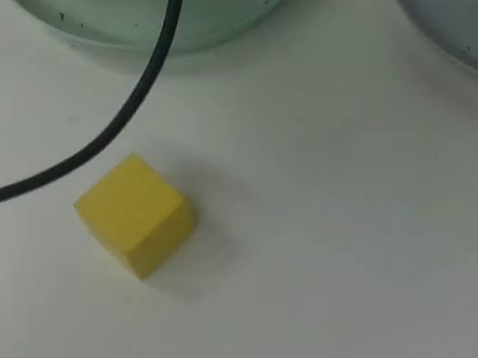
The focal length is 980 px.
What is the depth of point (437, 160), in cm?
47.8
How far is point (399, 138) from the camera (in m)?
0.483
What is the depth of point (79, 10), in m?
0.517
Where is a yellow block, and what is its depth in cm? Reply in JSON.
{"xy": [136, 214], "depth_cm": 42.6}
